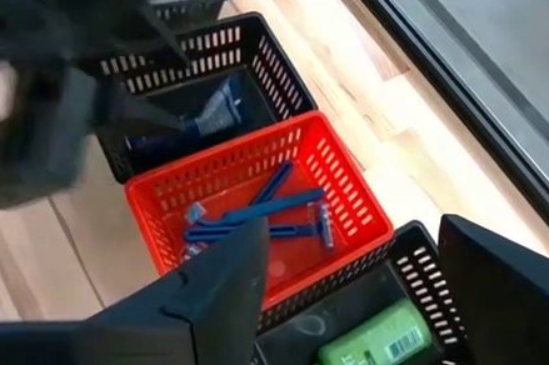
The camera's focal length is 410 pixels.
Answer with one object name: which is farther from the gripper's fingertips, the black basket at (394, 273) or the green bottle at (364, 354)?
the black basket
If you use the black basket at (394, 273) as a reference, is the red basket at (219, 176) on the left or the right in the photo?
left
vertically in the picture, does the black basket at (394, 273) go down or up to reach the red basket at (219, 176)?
up
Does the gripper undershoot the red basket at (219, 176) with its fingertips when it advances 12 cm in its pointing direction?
yes
